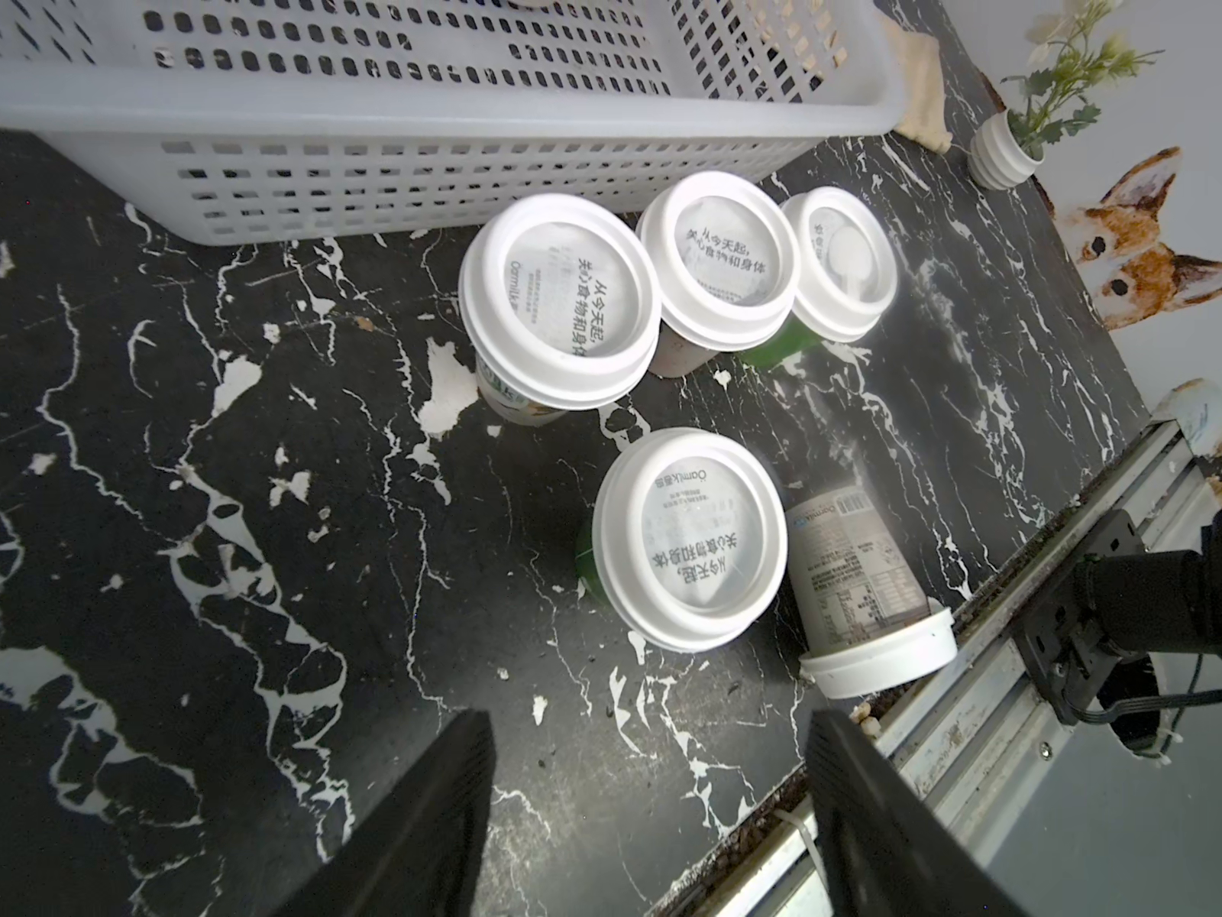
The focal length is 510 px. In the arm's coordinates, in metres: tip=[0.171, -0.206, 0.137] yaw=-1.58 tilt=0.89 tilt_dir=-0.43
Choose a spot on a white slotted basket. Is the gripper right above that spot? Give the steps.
White slotted basket: at (413, 105)
Going straight down, the gripper lands at: (511, 680)
Error right in the image ≈ -0.057 m
Error up in the image ≈ 0.140 m
Image right, in the arm's axes = (cos(yaw), sin(yaw)) = (cos(-1.58), sin(-1.58)) = (-0.009, -1.000)
Image up, in the arm's axes = (-sin(yaw), cos(yaw)) = (1.000, -0.009)
Move = error right × image right + error up × image up = -0.057 × (-0.009, -1.000) + 0.140 × (1.000, -0.009) = (0.141, 0.056) m
New position = tip + move = (0.171, -0.206) + (0.141, 0.056) = (0.312, -0.150) m
Distance to move = √(0.141² + 0.056²) = 0.152 m
Lined up (within 0.02 m)? 0.152 ≥ 0.02, so no
